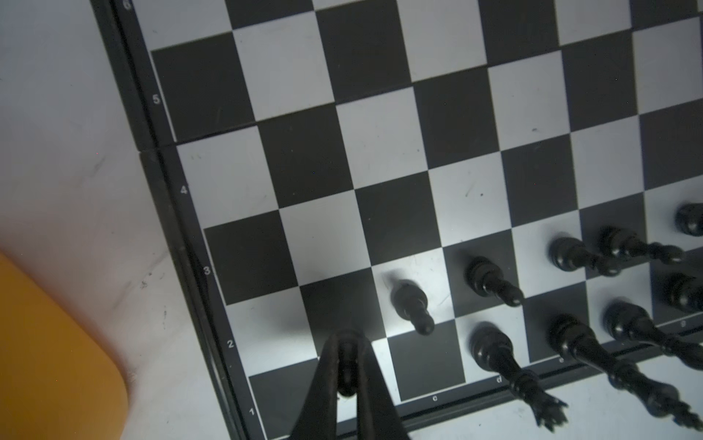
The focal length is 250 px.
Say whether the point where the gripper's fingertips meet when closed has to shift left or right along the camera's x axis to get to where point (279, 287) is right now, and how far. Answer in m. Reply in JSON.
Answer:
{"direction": "left", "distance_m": 0.032}

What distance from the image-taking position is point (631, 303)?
130 mm

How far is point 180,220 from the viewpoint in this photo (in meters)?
0.111

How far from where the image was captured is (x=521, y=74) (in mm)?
114

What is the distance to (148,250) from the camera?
13.2 centimetres

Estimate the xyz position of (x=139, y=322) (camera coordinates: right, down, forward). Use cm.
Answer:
(-11.5, 5.6, 13.5)

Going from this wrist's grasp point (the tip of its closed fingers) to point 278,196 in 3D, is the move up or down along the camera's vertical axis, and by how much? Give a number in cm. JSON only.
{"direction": "up", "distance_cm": 5.8}

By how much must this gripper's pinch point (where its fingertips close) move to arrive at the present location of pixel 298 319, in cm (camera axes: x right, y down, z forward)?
(-2.4, -0.3, 2.6)

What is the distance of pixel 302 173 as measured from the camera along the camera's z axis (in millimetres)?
113

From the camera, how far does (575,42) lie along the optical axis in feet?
0.375

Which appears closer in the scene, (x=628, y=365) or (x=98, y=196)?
(x=628, y=365)

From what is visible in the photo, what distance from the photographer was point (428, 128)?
0.114 m

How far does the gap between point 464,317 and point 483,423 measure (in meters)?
0.087

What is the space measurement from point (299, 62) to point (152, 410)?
19.3 cm

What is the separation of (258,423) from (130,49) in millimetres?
170

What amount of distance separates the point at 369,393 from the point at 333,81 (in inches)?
4.31

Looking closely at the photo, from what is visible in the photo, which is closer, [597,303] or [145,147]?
[145,147]

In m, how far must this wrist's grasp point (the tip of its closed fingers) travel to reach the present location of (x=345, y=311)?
0.027

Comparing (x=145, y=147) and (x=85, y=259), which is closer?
(x=145, y=147)

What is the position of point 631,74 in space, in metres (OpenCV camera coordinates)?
(0.135, -0.062, 0.118)

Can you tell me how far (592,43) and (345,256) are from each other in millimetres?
148

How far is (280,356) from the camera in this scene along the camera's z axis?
0.121 m

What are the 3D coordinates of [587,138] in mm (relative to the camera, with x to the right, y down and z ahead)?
(116, -34, 120)

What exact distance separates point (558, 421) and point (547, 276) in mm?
60

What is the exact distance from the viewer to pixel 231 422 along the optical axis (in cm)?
12.2
